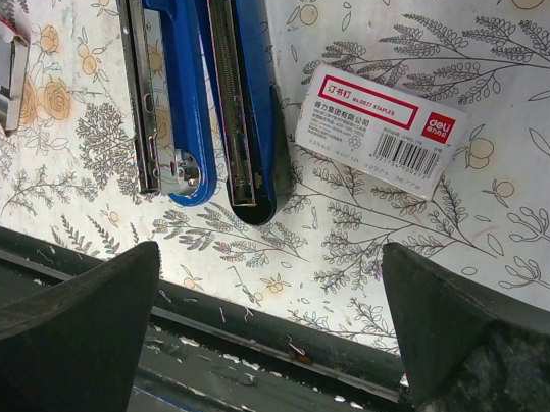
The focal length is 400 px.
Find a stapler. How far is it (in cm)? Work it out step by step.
Pixel: (171, 5)
Edge pixels: (131, 96), (269, 79)
Apparent span = sqrt((269 - 131)**2 + (96 - 79)**2) = 139 px
Real span ~ 7.2 cm
Depth = focal length * real span / apparent span = 400 * 7.2 / 139 = 20.7 cm
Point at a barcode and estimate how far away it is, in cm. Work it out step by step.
Pixel: (403, 153)
Edge pixels: (377, 143), (434, 166)
Apparent span = sqrt((434 - 377)**2 + (166 - 143)**2) = 61 px
Real span ~ 2.5 cm
Depth = focal length * real span / apparent span = 400 * 2.5 / 61 = 16.4 cm
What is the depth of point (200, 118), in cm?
22.4
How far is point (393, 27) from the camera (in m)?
0.173
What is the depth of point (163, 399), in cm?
30.6
